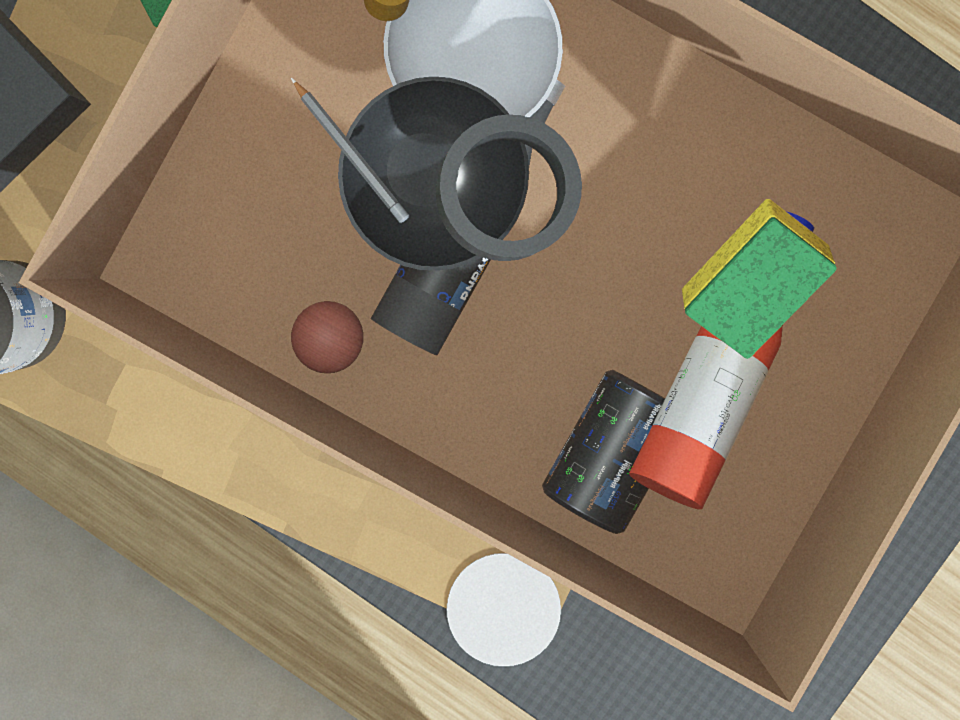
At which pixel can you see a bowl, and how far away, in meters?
[411,165], 1.293 meters

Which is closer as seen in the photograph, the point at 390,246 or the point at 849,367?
the point at 390,246

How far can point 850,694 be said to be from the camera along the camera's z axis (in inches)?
87.28

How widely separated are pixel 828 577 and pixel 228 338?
50.3 centimetres

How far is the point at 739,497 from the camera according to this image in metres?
1.391

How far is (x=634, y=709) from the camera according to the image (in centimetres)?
140.6

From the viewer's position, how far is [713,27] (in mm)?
1259

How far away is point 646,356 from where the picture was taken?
1.385m

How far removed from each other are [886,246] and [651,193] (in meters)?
0.192

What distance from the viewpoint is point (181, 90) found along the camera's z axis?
1304mm

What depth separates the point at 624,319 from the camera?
1.384 metres

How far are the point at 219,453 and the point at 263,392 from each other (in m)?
0.156

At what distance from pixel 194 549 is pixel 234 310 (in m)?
0.887

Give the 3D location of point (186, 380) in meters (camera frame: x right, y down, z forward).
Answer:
(-0.236, 0.016, 1.390)

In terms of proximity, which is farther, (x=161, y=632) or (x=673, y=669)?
(x=161, y=632)

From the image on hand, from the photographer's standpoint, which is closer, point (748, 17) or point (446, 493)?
point (748, 17)

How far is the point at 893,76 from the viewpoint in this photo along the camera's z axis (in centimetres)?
137.9

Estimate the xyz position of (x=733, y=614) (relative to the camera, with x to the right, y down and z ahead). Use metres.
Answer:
(0.204, 0.205, 1.396)

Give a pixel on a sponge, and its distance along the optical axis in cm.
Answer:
[758,279], 121.3 cm
